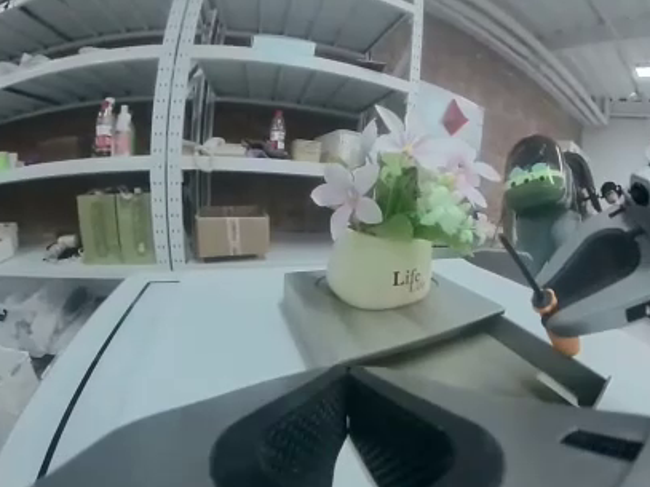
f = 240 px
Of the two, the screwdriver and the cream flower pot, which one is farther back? The cream flower pot.
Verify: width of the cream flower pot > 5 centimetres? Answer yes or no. Yes.
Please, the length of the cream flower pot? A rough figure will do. About 12 centimetres.
